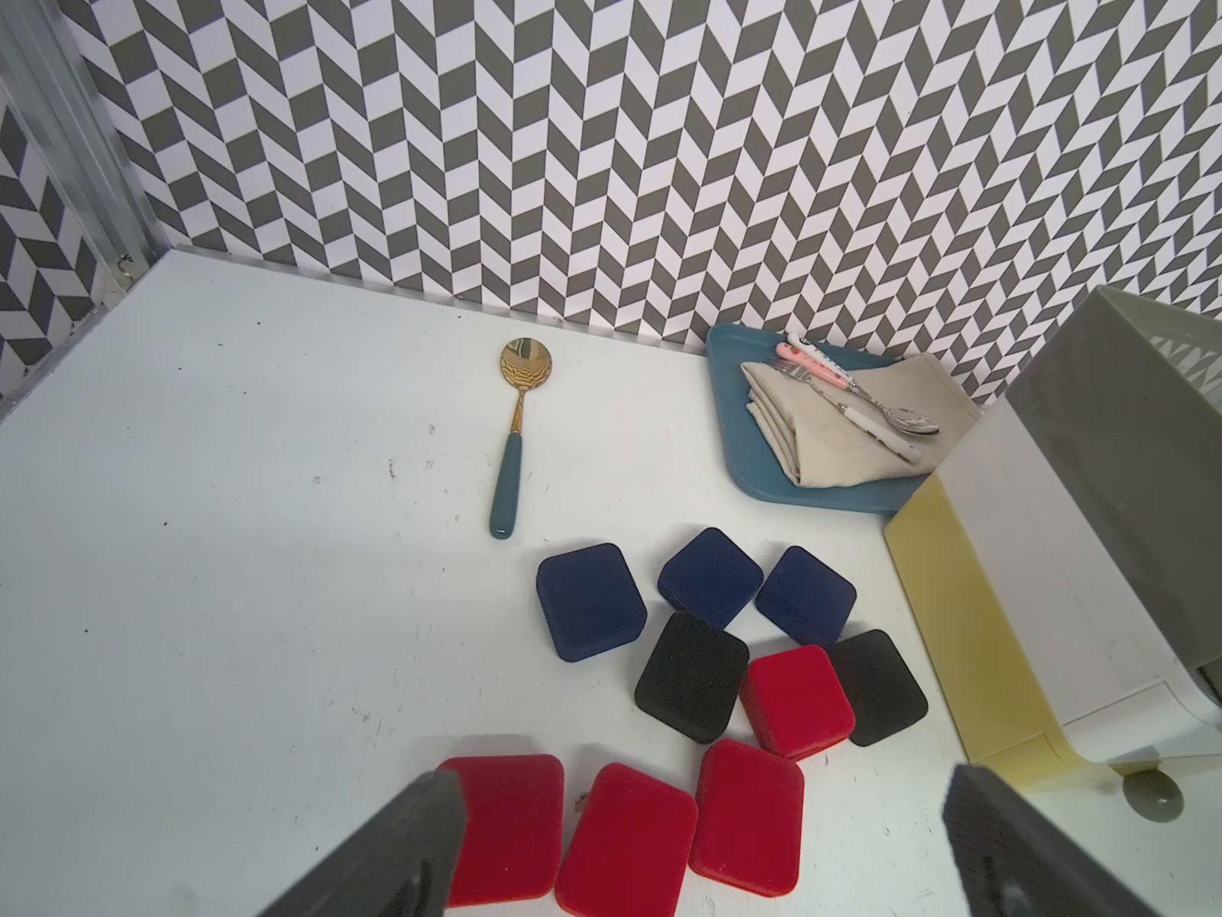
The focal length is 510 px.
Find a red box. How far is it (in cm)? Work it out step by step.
Pixel: (796, 701)
Opposite edges: (751, 722), (839, 682)
Size in the image = √((839 − 751)² + (722 − 682)²) = 97 px
Actual size ≈ 6.1 cm
Distance from the camera = focal length × actual size ÷ size in the image = 510 × 6.1 ÷ 97 = 32.1 cm
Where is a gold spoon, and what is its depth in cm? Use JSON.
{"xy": [525, 361], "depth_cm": 45.2}
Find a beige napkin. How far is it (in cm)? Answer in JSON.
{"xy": [826, 453], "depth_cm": 43.8}
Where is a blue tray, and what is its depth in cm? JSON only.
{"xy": [739, 345], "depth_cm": 52.5}
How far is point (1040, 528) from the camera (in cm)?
29.8
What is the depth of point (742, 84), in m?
0.371
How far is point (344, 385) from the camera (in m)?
0.389
